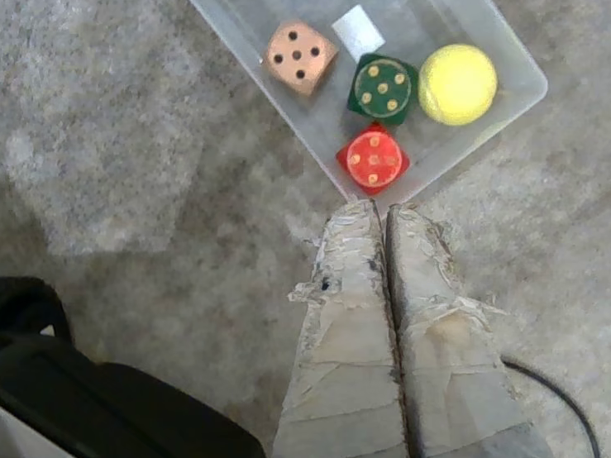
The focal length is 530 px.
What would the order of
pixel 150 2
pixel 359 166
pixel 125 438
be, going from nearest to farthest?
pixel 125 438
pixel 359 166
pixel 150 2

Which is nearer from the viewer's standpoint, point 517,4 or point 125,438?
point 125,438

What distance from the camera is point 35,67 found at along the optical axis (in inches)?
20.51

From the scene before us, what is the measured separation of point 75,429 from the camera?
1.061 feet

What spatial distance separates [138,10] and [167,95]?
7.9 centimetres

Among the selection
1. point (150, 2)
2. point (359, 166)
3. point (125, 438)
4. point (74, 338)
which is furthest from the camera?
point (74, 338)

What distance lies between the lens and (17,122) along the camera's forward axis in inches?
20.92

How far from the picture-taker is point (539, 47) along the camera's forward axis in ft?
1.55

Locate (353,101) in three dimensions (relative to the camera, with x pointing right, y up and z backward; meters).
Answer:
(0.041, 0.108, -0.458)

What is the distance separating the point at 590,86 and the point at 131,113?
1.394 feet

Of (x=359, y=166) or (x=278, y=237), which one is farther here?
(x=278, y=237)

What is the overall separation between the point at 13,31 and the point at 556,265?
0.56 meters

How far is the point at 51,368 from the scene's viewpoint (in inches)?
13.80

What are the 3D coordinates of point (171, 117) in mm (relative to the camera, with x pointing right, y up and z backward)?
(-126, 104, -516)

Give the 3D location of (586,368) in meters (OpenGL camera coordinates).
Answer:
(0.284, -0.141, -0.517)

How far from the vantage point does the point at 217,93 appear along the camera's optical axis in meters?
0.51

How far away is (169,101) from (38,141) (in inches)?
5.36

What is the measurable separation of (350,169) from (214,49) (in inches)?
6.85

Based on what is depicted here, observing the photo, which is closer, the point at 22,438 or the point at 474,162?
the point at 22,438

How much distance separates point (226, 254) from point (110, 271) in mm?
120

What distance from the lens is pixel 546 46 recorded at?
0.47 metres

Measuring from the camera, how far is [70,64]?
517 mm

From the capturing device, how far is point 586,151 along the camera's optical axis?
0.48m
